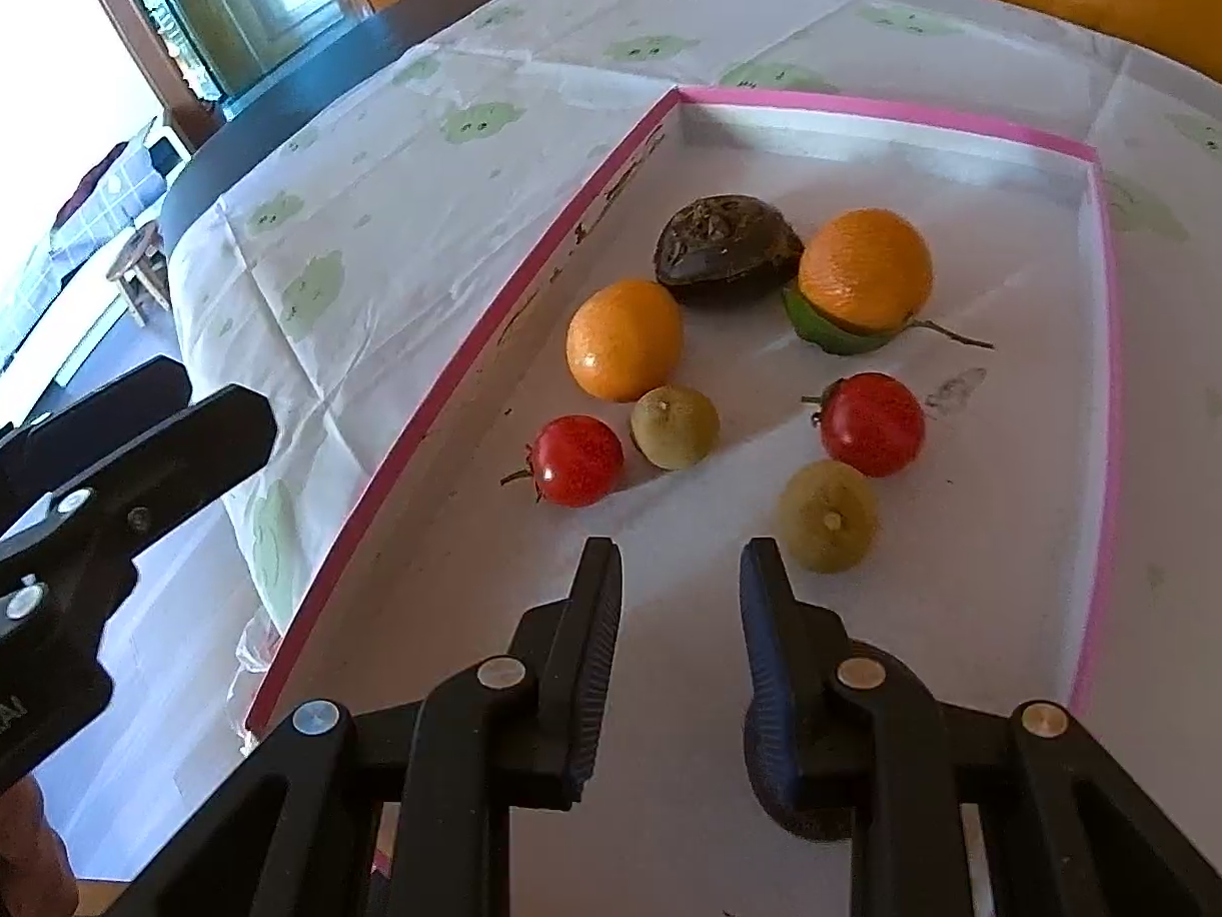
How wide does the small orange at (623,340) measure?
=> Around 3.5 cm, I'd say.
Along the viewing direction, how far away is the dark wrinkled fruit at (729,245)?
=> It's 19.5 cm away.
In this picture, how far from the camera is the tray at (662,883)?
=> The camera is 11.6 cm from the tray at (662,883).
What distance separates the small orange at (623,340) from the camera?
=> That's 17.8 cm.
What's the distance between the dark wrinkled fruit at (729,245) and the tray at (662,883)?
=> Looks like 18.7 cm.
